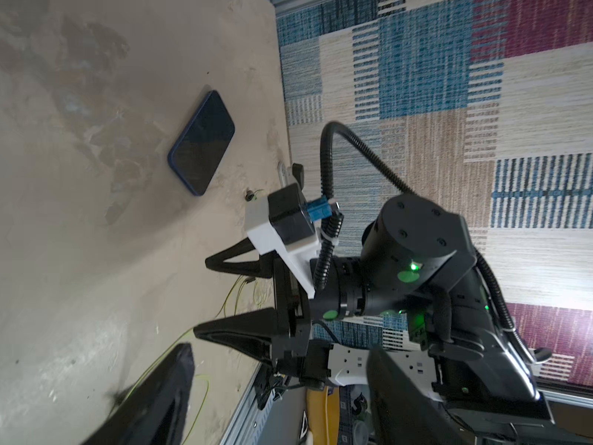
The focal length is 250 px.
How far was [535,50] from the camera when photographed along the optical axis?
497 mm

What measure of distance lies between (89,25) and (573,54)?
0.77 metres

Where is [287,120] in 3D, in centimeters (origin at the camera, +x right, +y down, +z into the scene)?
(-2.9, -26.8, 68.8)

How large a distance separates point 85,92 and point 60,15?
0.172 ft

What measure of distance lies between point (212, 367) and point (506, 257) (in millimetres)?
686

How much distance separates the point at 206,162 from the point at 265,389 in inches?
16.73

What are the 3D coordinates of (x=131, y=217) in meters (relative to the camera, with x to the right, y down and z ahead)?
(-0.164, -0.005, 0.239)

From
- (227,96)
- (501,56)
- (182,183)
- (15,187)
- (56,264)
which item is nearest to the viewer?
(15,187)

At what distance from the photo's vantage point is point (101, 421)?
0.705 ft

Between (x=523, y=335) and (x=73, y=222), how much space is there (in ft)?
3.06

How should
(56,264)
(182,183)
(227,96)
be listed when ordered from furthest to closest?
(227,96) > (182,183) > (56,264)

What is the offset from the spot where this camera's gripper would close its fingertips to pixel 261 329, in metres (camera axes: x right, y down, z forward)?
(-0.026, 0.037, 0.116)

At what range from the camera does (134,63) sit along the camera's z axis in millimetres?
239

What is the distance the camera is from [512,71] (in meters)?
0.52

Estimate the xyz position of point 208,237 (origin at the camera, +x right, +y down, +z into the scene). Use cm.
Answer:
(-12.7, 1.9, 35.1)

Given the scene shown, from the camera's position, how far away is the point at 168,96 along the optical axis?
280 millimetres

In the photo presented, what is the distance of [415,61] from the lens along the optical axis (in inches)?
22.02

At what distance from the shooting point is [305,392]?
0.78m

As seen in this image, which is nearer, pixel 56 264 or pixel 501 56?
pixel 56 264

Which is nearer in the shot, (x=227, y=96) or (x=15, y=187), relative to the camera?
(x=15, y=187)

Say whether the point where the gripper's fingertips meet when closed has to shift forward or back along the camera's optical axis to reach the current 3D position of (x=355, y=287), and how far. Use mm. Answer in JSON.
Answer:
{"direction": "forward", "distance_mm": 143}

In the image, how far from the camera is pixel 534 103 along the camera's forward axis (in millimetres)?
521

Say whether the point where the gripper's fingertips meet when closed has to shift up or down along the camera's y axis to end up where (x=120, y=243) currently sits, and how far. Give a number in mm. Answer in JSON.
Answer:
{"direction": "up", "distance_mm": 30}

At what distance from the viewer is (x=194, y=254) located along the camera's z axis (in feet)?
1.06

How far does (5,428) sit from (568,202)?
0.88 meters

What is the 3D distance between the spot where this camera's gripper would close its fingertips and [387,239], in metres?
0.14

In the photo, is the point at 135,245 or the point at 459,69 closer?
the point at 135,245
